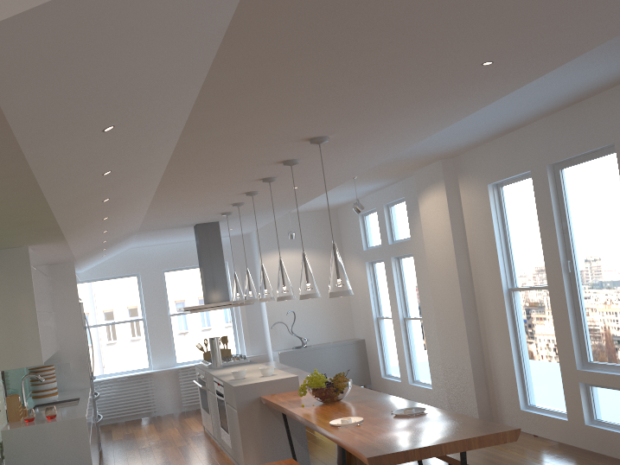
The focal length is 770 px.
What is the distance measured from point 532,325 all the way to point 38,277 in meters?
4.48

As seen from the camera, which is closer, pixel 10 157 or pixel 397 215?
pixel 10 157

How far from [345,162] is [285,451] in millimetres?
2669

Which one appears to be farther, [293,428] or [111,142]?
[293,428]

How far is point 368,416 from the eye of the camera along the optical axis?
5.14 metres

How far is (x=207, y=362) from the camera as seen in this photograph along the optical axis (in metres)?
8.95

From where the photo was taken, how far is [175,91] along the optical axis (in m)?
3.08

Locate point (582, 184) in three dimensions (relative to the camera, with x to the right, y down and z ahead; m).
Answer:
(2.11, -0.37, 6.12)

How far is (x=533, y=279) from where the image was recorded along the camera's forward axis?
22.9 feet

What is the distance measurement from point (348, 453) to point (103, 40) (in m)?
5.35

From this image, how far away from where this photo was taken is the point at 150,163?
454 centimetres

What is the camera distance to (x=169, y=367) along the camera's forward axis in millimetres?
11332

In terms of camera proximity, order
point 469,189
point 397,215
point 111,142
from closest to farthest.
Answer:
point 111,142
point 469,189
point 397,215

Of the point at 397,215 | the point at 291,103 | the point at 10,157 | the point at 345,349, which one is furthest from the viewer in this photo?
the point at 345,349

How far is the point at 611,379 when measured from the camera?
589cm

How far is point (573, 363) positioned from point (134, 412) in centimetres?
693

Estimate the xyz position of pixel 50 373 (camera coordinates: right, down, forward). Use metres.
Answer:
(-2.69, 1.47, 7.75)

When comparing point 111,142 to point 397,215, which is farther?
point 397,215

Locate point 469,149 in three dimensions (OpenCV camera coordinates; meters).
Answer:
(1.52, -0.79, 7.49)

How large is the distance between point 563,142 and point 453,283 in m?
2.23

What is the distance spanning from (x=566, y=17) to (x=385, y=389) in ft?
26.6

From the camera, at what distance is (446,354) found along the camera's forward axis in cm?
832

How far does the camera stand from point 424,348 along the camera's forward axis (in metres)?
9.38
